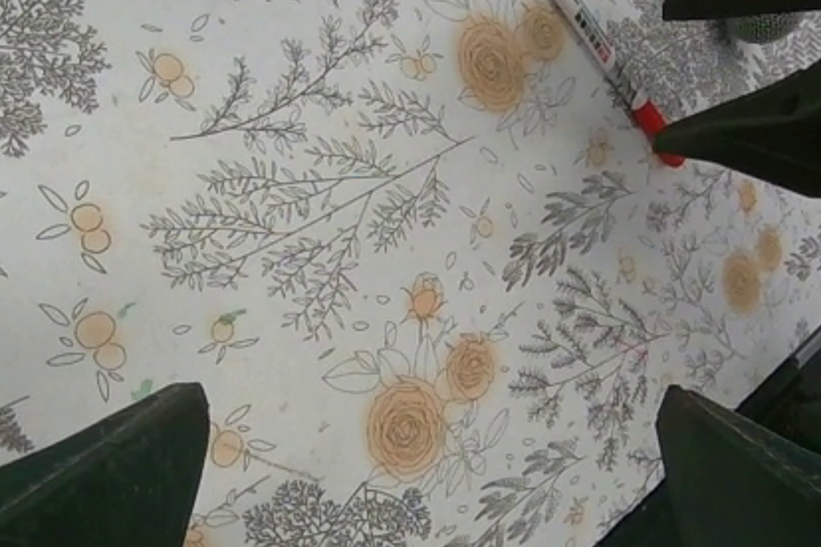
(1) After a top-bottom mirror of this image, would the marker located at (x=589, y=26) sit in the left or right half?
Solution: right
(2) If you counted objects on each side of the photo's vertical midline, which side's count, left or right, would include the marker located at (x=589, y=26)?
Solution: right
